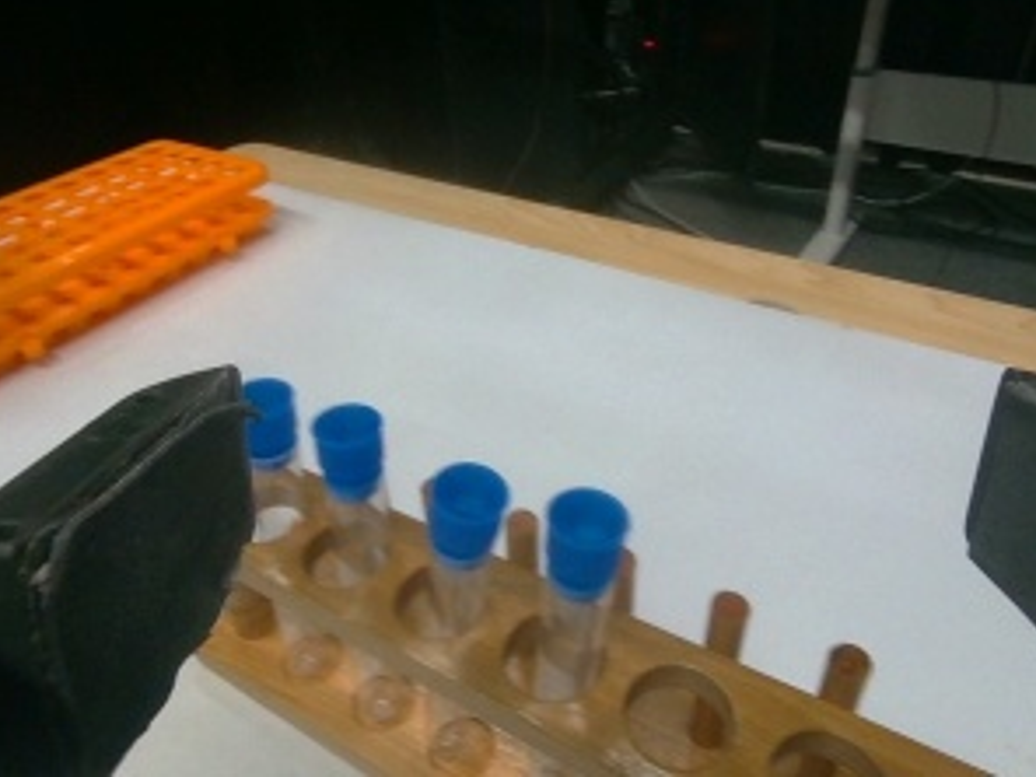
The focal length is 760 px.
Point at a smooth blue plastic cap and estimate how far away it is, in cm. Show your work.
Position in the image: (348, 425)
Opposite edges: (344, 404), (354, 498)
Size in the image = sqrt((354 - 344)^2 + (498 - 404)^2) = 95 px
Real size ≈ 2.2 cm
Depth = focal length * real size / size in the image = 760 * 2.2 / 95 = 17.6 cm
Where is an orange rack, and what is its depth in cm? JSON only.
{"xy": [43, 260], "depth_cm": 41.8}
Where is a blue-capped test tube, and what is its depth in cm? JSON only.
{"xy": [586, 512], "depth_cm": 15.3}
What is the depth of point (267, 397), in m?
0.19
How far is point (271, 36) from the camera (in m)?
1.62
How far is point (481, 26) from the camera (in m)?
1.52
